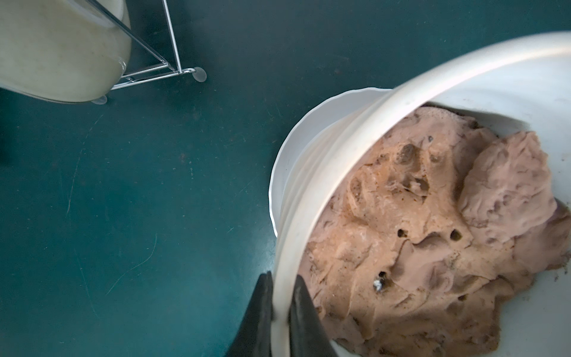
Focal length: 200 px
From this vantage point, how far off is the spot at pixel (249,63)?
222 mm

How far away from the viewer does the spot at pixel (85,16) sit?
121 mm

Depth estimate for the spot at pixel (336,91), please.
225 mm

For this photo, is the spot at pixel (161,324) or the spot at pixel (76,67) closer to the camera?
the spot at pixel (76,67)

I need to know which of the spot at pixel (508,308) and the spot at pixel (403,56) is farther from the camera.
the spot at pixel (403,56)

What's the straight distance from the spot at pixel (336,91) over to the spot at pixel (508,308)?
210 mm

